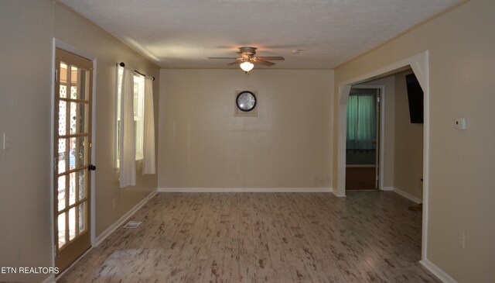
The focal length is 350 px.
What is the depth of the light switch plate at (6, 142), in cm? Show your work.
Edge pixels: (5, 132), (5, 150)
Real span ≈ 12.2 cm
Span in pixels = 150 − 132 = 18 px
Depth = focal length × real span ÷ span in pixels = 350 × 12.2 ÷ 18 = 237.2 cm
